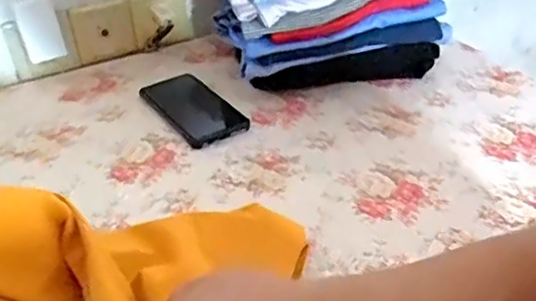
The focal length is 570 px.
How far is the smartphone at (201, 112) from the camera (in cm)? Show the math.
Edge pixels: (139, 90), (249, 126)
Real span parallel to the image plane ≈ 14.5 cm
Span in pixels = √((249 − 139)² + (126 − 90)²) = 116 px
Depth = focal length × real span ÷ span in pixels = 570 × 14.5 ÷ 116 = 71.2 cm
